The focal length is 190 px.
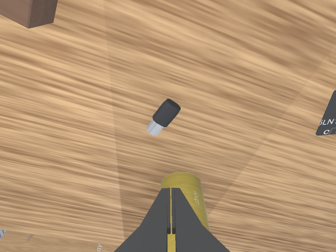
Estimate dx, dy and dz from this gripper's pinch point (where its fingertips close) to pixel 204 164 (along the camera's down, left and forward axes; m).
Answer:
(0.007, -0.043, 0.112)

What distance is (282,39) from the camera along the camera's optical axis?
0.481 feet

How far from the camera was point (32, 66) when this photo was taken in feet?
0.519

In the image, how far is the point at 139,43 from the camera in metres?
0.148

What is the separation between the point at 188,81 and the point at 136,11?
67 millimetres

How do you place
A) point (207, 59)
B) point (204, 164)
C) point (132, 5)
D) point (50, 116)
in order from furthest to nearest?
point (204, 164), point (50, 116), point (207, 59), point (132, 5)

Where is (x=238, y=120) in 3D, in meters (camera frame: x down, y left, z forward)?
(-0.006, -0.072, 0.190)

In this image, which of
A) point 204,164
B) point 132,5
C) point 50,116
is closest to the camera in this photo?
point 132,5

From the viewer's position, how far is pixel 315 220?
0.300 metres

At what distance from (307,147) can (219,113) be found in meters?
0.116

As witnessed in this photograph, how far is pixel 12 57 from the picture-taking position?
154 millimetres

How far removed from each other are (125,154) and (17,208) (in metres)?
0.208

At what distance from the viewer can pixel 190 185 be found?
0.697 ft

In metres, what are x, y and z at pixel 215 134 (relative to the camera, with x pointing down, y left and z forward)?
(0.009, -0.051, 0.200)

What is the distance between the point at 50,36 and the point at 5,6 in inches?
1.51

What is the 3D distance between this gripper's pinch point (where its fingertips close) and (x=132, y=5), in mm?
130

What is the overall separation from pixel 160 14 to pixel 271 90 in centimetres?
11.7

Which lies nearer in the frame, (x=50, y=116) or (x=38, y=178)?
(x=50, y=116)

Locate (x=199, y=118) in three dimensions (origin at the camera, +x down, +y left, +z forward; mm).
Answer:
(-8, -31, 188)

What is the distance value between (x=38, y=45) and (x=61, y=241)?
64.2 cm

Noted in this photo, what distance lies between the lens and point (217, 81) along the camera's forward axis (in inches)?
6.56

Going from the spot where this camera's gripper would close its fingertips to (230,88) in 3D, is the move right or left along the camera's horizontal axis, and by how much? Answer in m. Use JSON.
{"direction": "right", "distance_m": 0.055}

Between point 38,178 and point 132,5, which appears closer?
point 132,5

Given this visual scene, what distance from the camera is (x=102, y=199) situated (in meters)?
0.267

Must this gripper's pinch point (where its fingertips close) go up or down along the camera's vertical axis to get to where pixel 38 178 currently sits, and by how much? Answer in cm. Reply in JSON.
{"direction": "down", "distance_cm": 2.7}

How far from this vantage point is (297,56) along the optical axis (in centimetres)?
15.4

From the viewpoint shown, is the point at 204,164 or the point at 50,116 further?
the point at 204,164
